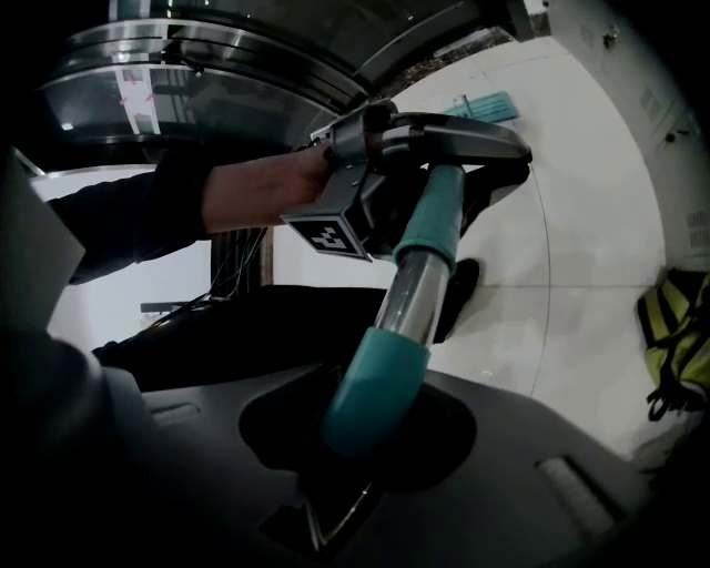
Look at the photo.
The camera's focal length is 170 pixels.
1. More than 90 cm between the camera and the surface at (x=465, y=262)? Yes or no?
no
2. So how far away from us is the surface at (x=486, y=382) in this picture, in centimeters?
39.1 cm
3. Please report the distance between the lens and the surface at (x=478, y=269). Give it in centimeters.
42.6 cm
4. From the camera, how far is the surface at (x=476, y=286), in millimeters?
432 mm
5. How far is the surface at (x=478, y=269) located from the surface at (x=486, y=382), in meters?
0.350 m
